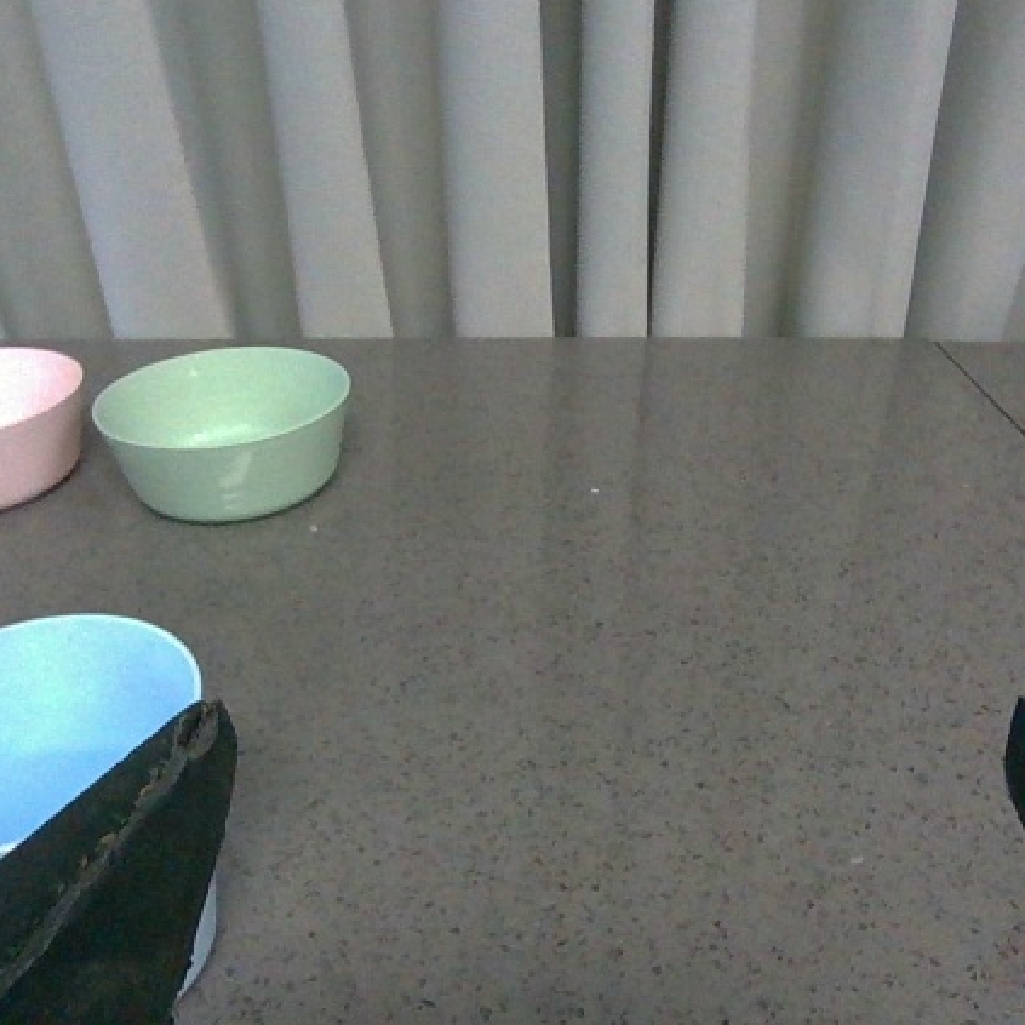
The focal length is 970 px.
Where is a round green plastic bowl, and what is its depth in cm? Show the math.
Location: (202, 449)
Endpoints: (111, 449), (342, 420)
Size in pixels = √((342 − 111)² + (449 − 420)²) = 233 px
Real size ≈ 9.9 cm
Depth = focal length × real size ÷ size in pixels = 970 × 9.9 ÷ 233 = 41.2 cm
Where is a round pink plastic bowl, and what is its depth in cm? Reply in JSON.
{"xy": [13, 430], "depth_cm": 42.0}
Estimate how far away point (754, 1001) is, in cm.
23.2
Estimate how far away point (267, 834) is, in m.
0.28
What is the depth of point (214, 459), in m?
0.40
